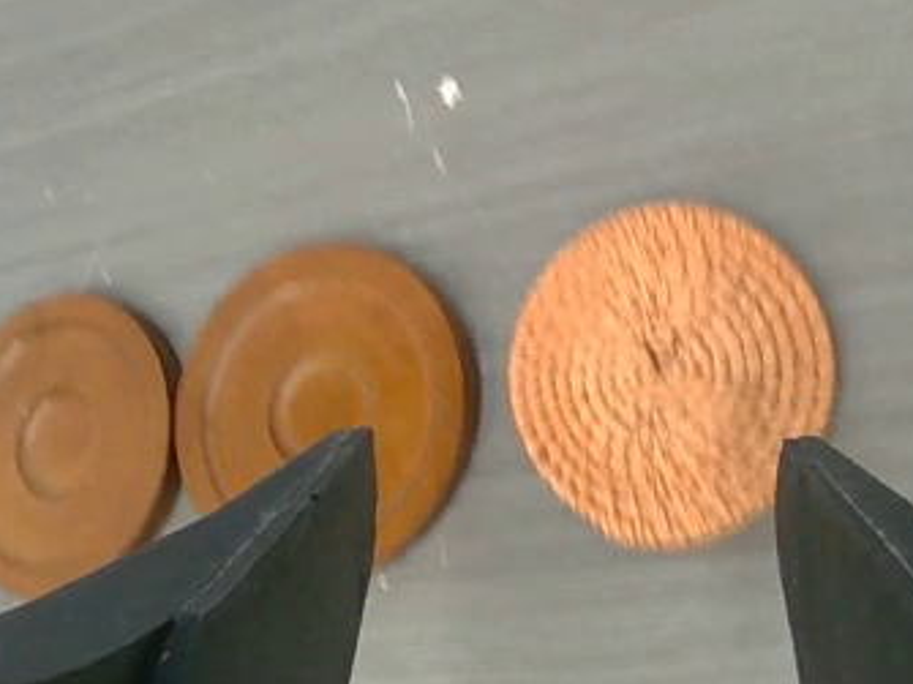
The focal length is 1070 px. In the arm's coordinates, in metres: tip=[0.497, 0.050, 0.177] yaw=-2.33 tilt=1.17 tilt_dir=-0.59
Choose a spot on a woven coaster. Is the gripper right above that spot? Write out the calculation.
Woven coaster: at (671, 344)
Spot straight below the gripper: (787, 534)
Gap right in the picture ≈ -0.029 m
Gap up in the picture ≈ 0.054 m
Picture right, in the arm's axes = (cos(yaw), sin(yaw)) = (cos(-2.33), sin(-2.33)) = (-0.688, -0.725)
Picture up, in the arm's axes = (-sin(yaw), cos(yaw)) = (0.725, -0.688)
Move = gap right * picture right + gap up * picture up = -0.029 * (-0.688, -0.725) + 0.054 * (0.725, -0.688) = (0.059, -0.016) m
Target = tip + move = (0.497, 0.050) + (0.059, -0.016) = (0.556, 0.034) m
Length of the move = sqrt(0.059^2 + (-0.016)^2) = 0.061 m
Lined up (within 0.02 m)? 0.061 >= 0.02, so no
